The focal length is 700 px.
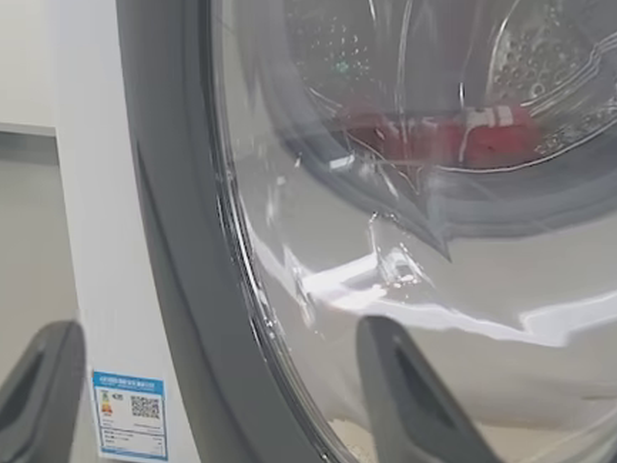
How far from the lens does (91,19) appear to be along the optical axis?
40.8 centimetres

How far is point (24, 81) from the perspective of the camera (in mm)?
1090

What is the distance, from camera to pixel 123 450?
596 millimetres

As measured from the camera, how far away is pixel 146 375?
1.806 feet
